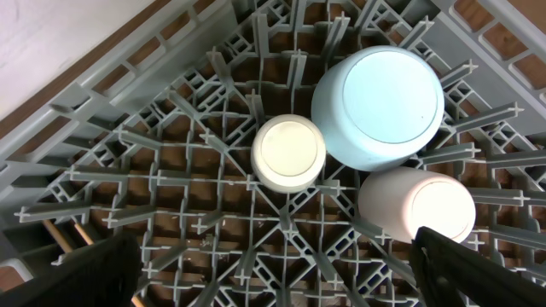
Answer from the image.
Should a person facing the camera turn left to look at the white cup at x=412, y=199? Yes
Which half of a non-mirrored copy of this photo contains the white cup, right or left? Right
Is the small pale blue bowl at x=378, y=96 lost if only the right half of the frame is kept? No
